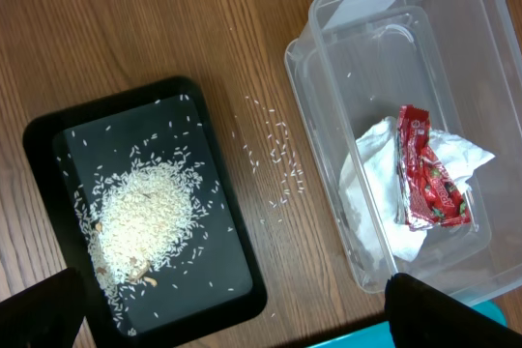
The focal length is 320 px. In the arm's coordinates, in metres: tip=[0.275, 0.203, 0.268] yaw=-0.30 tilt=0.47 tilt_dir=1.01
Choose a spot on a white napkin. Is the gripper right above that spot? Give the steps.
White napkin: at (461, 156)
Going straight down, the gripper lands at: (206, 202)
Error right in the image ≈ 0.277 m
Error up in the image ≈ 0.058 m
Image right, in the arm's axes = (cos(yaw), sin(yaw)) = (cos(-0.30), sin(-0.30)) = (0.955, -0.296)
Image up, in the arm's axes = (-sin(yaw), cos(yaw)) = (0.296, 0.955)
Move = error right × image right + error up × image up = 0.277 × (0.955, -0.296) + 0.058 × (0.296, 0.955) = (0.282, -0.027) m
Target = tip + move = (0.275, 0.203) + (0.282, -0.027) = (0.557, 0.176) m
Length of the move = √(0.282² + (-0.027)²) = 0.283 m
Lined up (within 0.02 m)? 0.283 ≥ 0.02, so no
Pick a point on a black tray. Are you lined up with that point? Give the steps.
Black tray: at (199, 308)
Going straight down, the gripper lands at: (206, 202)
Error right in the image ≈ -0.006 m
Error up in the image ≈ -0.125 m
Image right, in the arm's axes = (cos(yaw), sin(yaw)) = (cos(-0.30), sin(-0.30)) = (0.955, -0.296)
Image up, in the arm's axes = (-sin(yaw), cos(yaw)) = (0.296, 0.955)
Move = error right × image right + error up × image up = -0.006 × (0.955, -0.296) + (-0.125) × (0.296, 0.955) = (-0.043, -0.118) m
Target = tip + move = (0.275, 0.203) + (-0.043, -0.118) = (0.232, 0.085) m
Length of the move = √((-0.043)² + (-0.118)²) = 0.126 m
Lined up (within 0.02 m)? 0.126 ≥ 0.02, so no
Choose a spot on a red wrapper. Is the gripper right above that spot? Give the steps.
Red wrapper: at (431, 204)
Going straight down, the gripper lands at: (206, 202)
Error right in the image ≈ 0.236 m
Error up in the image ≈ 0.005 m
Image right, in the arm's axes = (cos(yaw), sin(yaw)) = (cos(-0.30), sin(-0.30)) = (0.955, -0.296)
Image up, in the arm's axes = (-sin(yaw), cos(yaw)) = (0.296, 0.955)
Move = error right × image right + error up × image up = 0.236 × (0.955, -0.296) + 0.005 × (0.296, 0.955) = (0.227, -0.065) m
Target = tip + move = (0.275, 0.203) + (0.227, -0.065) = (0.502, 0.138) m
Length of the move = √(0.227² + (-0.065)²) = 0.236 m
Lined up (within 0.02 m)? 0.236 ≥ 0.02, so no
